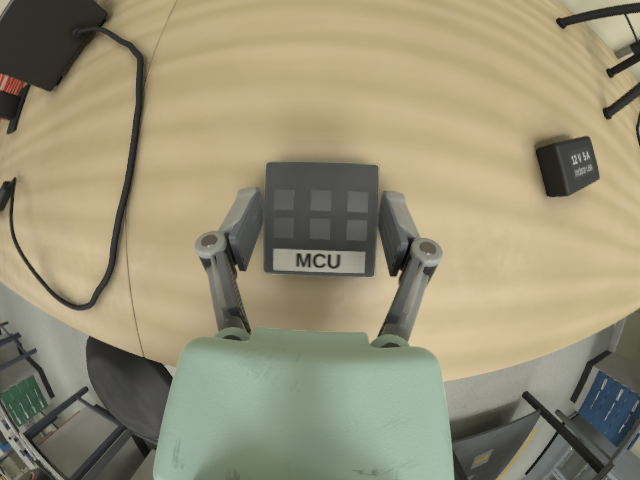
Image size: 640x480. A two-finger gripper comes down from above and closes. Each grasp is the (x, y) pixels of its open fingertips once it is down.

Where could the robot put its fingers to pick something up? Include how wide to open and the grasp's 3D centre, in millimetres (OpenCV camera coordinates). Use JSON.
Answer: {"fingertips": [[555, 134], [571, 197]], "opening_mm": 75, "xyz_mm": [279, -85, 166]}

